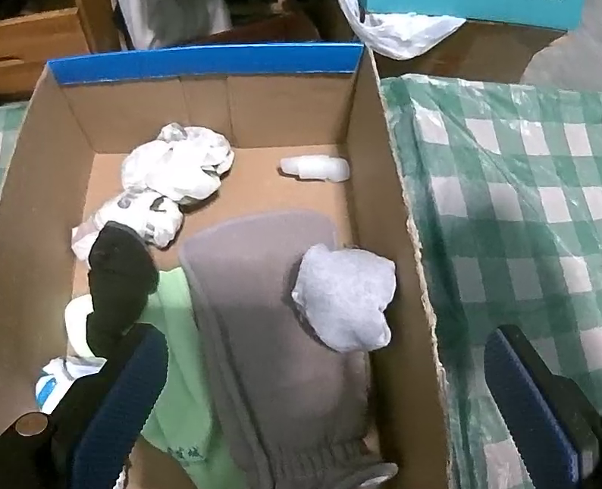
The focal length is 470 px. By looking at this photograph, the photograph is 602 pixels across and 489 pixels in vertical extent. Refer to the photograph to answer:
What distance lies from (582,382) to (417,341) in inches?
7.67

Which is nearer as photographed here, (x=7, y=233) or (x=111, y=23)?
(x=7, y=233)

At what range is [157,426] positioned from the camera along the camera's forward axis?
0.898ft

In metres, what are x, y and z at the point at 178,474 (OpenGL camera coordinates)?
(-0.080, -0.150, -0.268)

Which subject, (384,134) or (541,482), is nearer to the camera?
(541,482)

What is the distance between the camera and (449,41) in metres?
0.58

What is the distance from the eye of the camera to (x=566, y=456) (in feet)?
0.21

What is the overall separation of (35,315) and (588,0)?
1605mm

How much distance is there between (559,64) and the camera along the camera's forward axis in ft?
3.19

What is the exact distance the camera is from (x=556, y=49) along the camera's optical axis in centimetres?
99.4

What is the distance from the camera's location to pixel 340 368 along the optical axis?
0.26 meters

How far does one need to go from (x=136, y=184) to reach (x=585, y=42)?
4.122ft

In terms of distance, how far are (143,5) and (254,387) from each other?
62.1cm

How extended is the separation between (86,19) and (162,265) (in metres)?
0.58

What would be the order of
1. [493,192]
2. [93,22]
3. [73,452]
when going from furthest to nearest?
[93,22], [493,192], [73,452]

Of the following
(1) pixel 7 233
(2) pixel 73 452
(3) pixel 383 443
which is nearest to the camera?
(2) pixel 73 452

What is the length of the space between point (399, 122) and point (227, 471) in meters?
0.30

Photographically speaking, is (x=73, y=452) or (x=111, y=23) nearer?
(x=73, y=452)

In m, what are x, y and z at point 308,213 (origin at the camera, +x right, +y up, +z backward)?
(0.005, 0.022, -0.334)

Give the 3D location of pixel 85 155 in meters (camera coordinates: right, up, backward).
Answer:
(-0.177, 0.070, -0.347)

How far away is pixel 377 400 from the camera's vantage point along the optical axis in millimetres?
287

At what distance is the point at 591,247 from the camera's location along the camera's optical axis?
36.0 cm

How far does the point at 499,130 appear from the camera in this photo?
391mm
